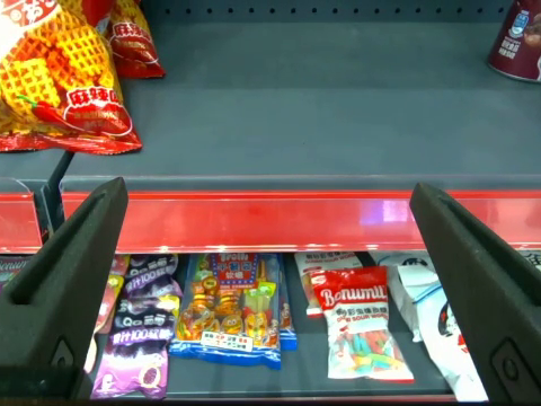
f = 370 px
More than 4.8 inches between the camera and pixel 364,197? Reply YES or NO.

YES

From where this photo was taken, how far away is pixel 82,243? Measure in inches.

3.5 inches

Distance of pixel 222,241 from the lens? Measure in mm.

250 millimetres

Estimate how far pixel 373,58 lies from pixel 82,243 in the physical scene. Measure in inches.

14.8 inches

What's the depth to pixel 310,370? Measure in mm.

567 millimetres

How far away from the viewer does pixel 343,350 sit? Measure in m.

0.590 metres

